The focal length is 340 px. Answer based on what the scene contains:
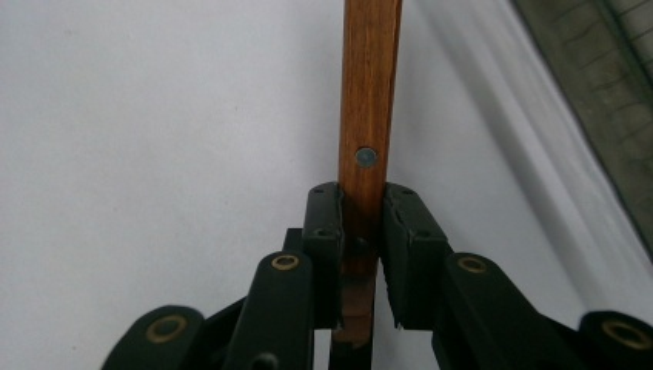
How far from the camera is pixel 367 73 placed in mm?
78

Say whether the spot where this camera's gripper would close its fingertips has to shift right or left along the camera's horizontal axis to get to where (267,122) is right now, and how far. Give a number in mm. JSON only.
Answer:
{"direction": "left", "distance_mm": 31}

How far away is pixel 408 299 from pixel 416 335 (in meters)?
0.05

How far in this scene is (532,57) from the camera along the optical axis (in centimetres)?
12.6

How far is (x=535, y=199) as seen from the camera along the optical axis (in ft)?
0.41

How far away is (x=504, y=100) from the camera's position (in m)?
0.12

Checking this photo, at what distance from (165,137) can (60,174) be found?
0.04 meters

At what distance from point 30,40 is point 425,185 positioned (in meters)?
0.16

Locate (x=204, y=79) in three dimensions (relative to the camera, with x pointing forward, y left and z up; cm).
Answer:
(12.7, 4.6, 4.0)

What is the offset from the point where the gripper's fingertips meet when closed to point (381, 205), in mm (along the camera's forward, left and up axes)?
(-26, -5, 1)

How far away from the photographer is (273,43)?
12.7 cm

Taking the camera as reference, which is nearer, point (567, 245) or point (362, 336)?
point (362, 336)

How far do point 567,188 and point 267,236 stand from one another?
0.11 m

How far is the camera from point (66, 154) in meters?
0.13

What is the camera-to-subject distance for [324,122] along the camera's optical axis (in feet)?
0.41

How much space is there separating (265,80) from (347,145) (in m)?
0.06

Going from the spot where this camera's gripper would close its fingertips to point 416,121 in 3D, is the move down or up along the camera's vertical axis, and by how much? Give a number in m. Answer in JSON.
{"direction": "up", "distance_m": 0.030}

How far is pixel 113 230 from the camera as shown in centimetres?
12.4

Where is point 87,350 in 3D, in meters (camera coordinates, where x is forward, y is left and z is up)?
(0.122, 0.088, -0.061)

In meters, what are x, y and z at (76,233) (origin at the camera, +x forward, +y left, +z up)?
(0.125, 0.094, -0.018)

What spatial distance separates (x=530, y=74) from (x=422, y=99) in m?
0.04

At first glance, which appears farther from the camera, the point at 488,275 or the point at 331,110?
the point at 331,110

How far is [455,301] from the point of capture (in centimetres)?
6.0

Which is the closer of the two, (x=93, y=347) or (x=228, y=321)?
(x=228, y=321)

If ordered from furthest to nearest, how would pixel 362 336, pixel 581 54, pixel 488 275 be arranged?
1. pixel 581 54
2. pixel 362 336
3. pixel 488 275

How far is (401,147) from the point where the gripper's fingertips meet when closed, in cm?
3.1

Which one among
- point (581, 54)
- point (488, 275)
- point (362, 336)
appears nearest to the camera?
point (488, 275)
